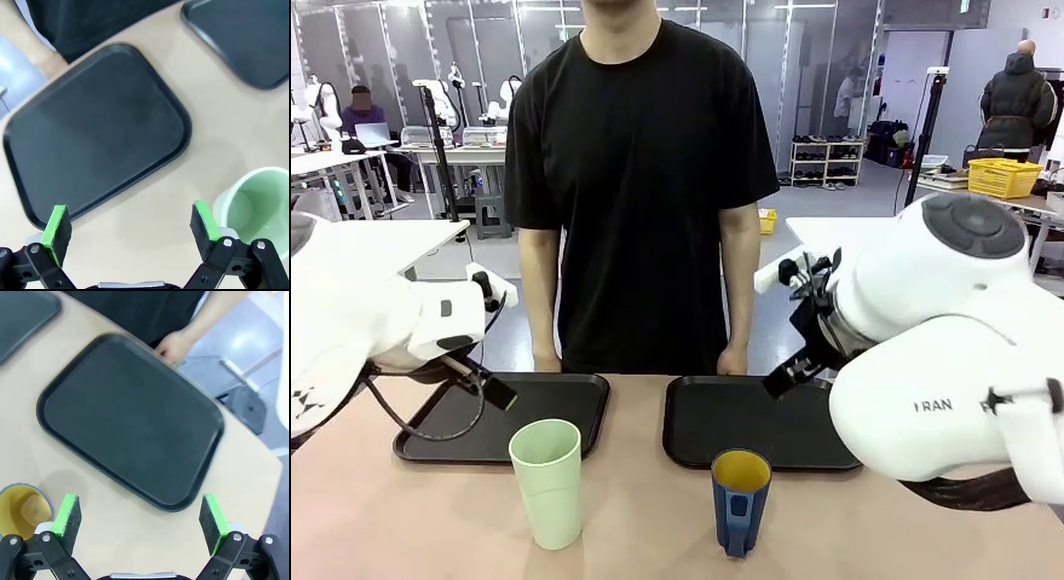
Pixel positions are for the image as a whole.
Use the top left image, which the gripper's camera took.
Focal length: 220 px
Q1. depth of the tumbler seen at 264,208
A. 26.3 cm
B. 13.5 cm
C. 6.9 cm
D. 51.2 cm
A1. A

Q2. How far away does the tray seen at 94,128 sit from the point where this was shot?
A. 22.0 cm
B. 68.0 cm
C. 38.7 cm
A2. C

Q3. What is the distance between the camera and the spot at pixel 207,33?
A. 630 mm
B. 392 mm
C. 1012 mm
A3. B

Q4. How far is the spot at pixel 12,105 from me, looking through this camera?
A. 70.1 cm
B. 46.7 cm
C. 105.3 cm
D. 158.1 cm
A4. D

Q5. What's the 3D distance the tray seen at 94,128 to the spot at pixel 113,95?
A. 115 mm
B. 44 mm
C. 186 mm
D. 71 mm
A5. D

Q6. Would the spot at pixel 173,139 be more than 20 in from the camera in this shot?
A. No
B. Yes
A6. A

